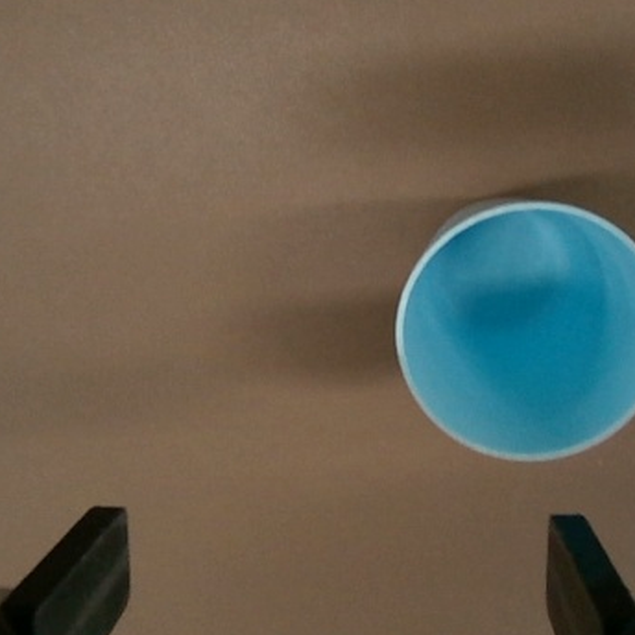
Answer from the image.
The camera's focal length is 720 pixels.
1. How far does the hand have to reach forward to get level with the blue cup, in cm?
12.5 centimetres
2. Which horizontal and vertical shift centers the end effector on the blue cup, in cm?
right by 6.9 centimetres, then up by 3.3 centimetres
